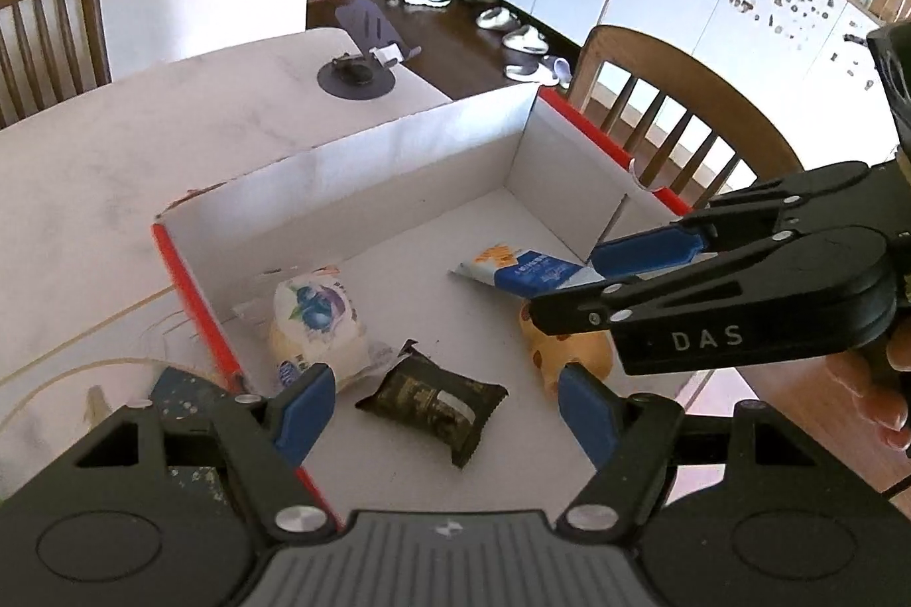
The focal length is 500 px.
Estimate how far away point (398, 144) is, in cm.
29.7
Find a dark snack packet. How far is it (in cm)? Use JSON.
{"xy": [420, 393], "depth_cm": 26.4}
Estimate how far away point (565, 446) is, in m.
0.285
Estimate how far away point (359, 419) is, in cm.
27.3
